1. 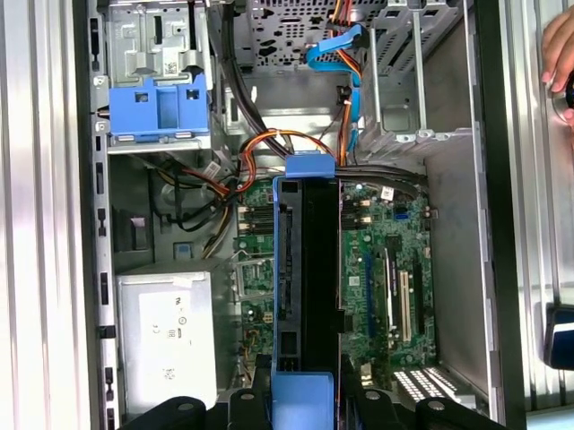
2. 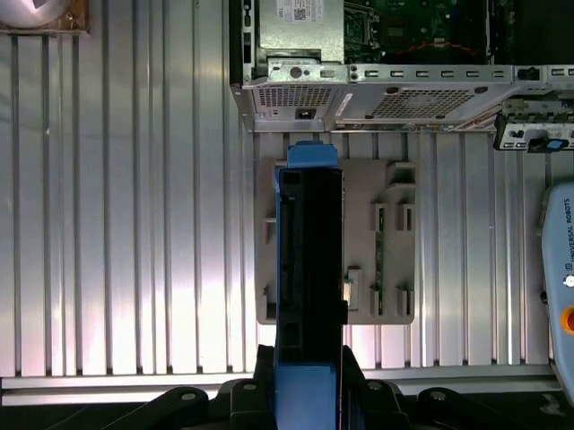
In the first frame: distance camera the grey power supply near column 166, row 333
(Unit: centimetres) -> 30 cm
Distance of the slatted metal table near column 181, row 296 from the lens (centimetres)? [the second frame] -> 47 cm
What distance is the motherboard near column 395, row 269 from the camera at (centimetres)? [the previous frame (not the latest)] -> 38 cm
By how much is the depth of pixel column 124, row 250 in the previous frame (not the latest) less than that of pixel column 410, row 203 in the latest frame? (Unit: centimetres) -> 16 cm
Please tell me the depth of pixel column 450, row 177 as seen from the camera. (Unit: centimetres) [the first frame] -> 40 cm
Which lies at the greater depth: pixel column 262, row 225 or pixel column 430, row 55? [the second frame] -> pixel column 262, row 225
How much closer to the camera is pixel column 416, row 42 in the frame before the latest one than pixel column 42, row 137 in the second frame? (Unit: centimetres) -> 15 cm
